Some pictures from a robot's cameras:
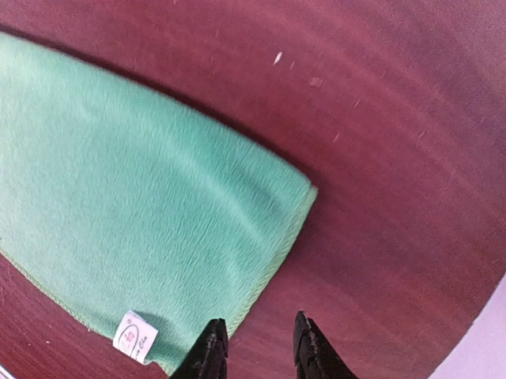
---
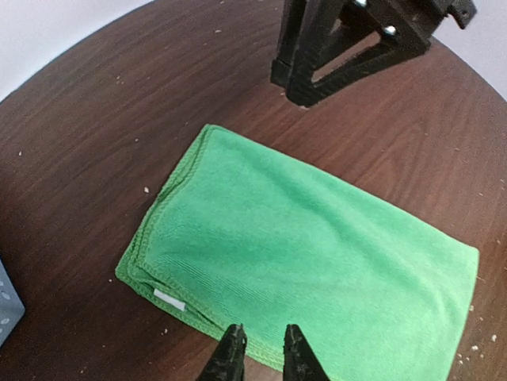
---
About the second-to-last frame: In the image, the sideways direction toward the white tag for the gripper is left.
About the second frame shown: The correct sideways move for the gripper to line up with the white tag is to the left.
